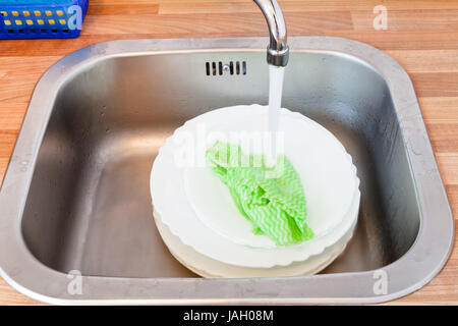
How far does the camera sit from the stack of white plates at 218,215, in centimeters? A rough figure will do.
It's 93 centimeters away.

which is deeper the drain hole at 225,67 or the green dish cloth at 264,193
The drain hole lies farther out.

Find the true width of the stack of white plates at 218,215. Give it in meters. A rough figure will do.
Somewhere near 0.25 meters.

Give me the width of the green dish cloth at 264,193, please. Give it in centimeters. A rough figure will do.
Something like 8 centimeters.

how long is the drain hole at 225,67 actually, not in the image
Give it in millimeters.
55 millimeters, roughly.

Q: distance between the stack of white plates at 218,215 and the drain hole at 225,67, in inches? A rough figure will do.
My estimate is 10 inches.

